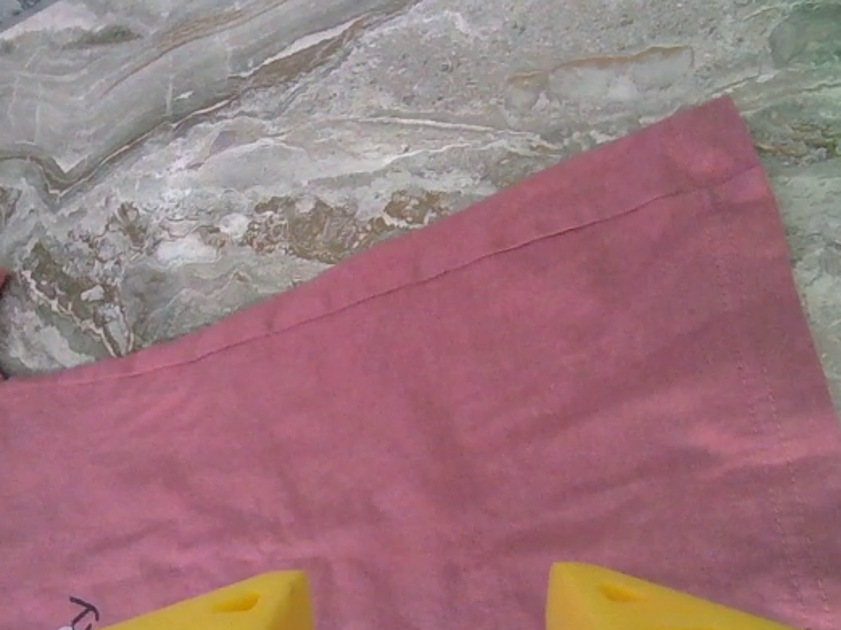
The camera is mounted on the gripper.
Q: Based on this wrist cam shot, is the shirt seen at [517, 439] left of where the TCP is now? True or false?
A: false
Q: Moving forward 20 centimeters along where it's aimed, does the hand stay short of the shirt seen at [517, 439]? True or false?
A: false
